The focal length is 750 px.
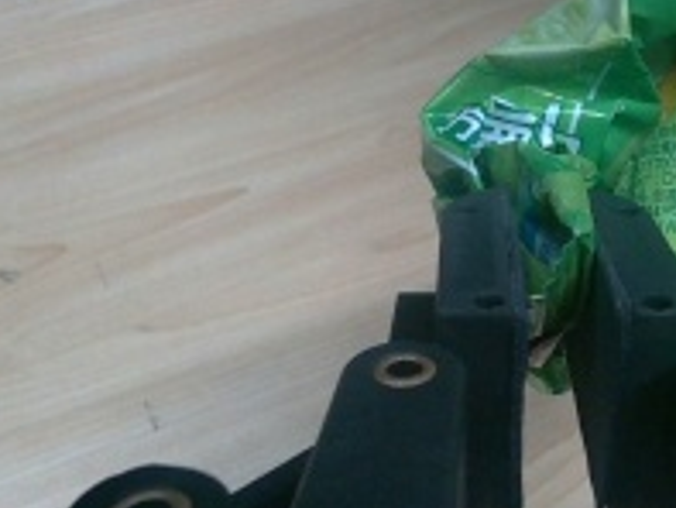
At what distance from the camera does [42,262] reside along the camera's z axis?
30.4cm

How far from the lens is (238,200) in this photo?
0.32 meters

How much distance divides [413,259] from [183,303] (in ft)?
0.29

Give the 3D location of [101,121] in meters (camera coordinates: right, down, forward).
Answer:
(-0.103, -0.059, 0.354)

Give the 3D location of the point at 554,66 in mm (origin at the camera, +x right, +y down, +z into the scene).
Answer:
(36, -32, 121)

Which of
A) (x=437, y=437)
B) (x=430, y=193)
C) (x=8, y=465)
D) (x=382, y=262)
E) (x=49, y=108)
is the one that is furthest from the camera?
(x=49, y=108)

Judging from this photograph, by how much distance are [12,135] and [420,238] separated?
185mm

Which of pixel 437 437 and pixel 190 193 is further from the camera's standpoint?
pixel 190 193

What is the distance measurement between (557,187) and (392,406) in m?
0.05

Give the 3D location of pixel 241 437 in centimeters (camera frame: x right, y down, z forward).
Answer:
(-3.0, 5.9, 25.2)

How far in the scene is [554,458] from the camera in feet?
0.78

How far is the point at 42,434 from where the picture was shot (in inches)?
10.18

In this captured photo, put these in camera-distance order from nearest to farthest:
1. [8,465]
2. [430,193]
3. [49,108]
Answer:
[8,465], [430,193], [49,108]

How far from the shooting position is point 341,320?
0.912ft

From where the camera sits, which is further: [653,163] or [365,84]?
[365,84]

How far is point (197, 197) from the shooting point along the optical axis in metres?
0.32

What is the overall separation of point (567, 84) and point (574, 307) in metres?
0.05

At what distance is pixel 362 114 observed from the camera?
1.150ft

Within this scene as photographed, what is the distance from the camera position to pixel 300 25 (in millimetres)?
398

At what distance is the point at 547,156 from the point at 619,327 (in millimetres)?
43

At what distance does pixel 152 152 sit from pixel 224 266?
0.244 feet

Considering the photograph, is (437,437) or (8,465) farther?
(8,465)

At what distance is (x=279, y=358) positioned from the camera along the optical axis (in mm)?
270
